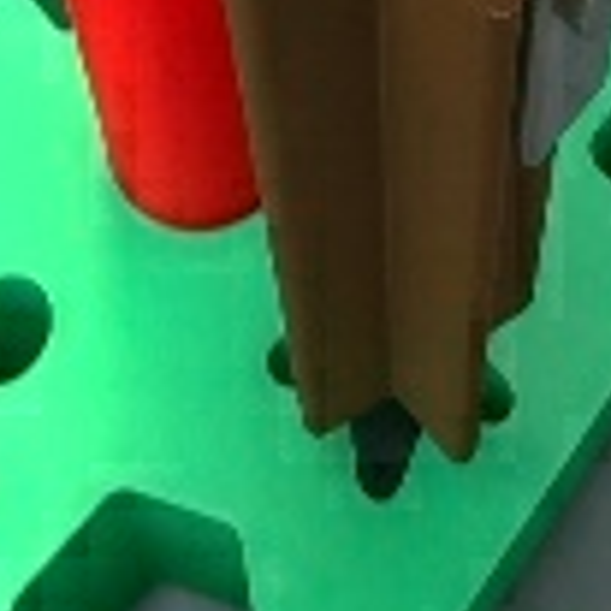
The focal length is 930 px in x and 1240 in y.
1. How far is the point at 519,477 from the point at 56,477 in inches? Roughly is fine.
4 in
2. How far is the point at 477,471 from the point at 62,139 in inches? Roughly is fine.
5 in
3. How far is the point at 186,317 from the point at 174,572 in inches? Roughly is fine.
2 in
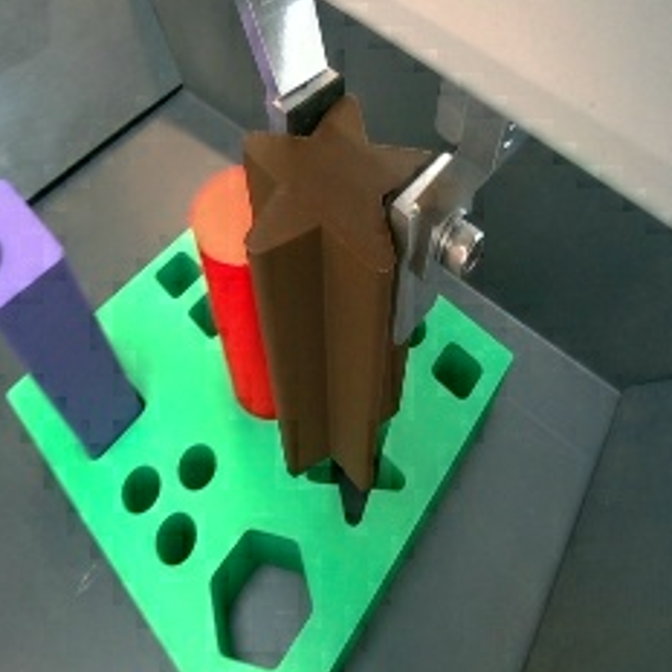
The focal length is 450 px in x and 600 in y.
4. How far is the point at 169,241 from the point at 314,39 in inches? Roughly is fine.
12 in
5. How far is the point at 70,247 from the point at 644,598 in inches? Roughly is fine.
18 in
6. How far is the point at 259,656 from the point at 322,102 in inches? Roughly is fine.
9 in
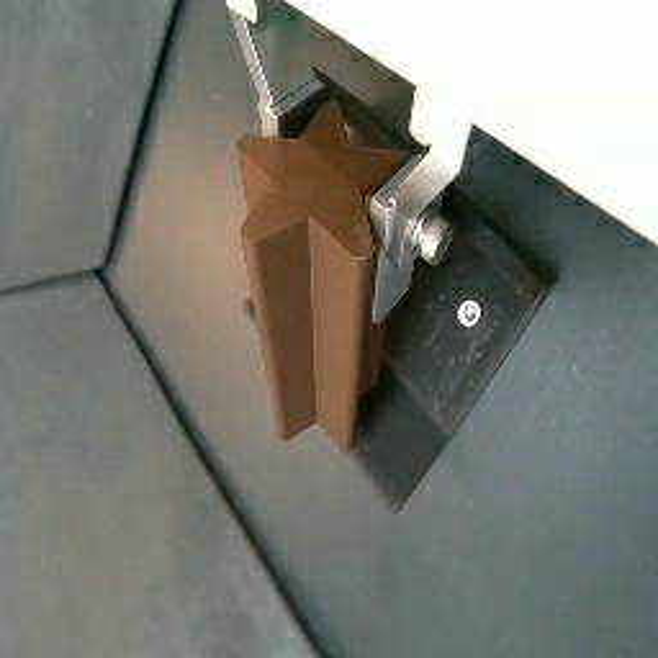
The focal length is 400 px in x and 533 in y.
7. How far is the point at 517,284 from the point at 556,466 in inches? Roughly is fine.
4 in
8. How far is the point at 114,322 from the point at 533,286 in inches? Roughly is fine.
14 in
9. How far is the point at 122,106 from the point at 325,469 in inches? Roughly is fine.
10 in
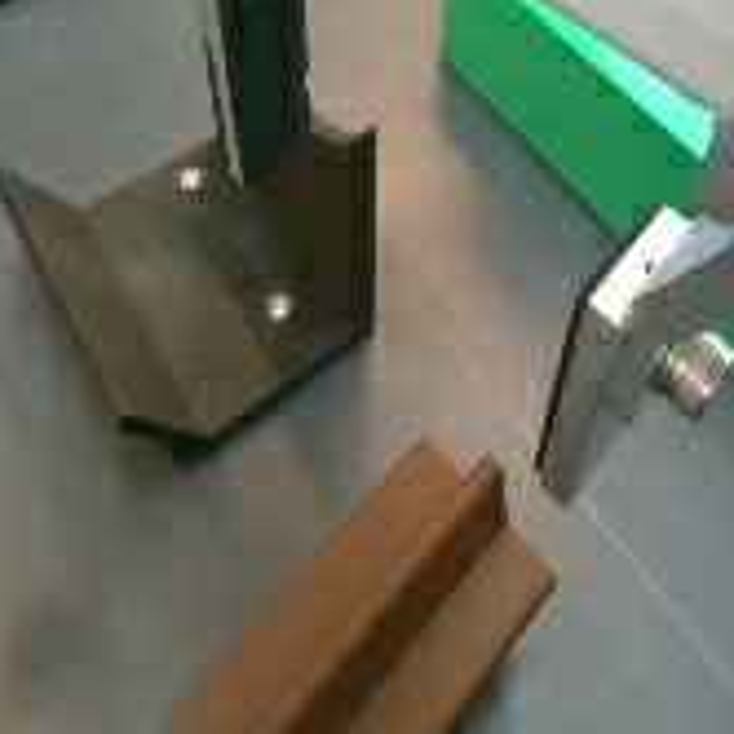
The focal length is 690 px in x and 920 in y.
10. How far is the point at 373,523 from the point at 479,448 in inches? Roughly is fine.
3 in
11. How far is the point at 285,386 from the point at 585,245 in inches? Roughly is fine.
6 in
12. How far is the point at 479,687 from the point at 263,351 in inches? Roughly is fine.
5 in
